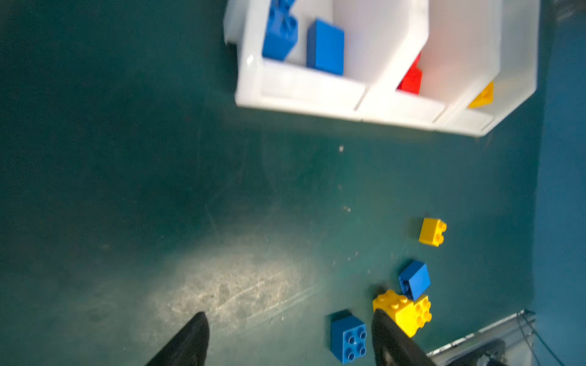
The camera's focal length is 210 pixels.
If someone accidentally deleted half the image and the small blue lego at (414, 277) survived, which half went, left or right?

left

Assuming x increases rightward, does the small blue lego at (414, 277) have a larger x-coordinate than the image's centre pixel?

yes

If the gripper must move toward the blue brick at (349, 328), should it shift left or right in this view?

right

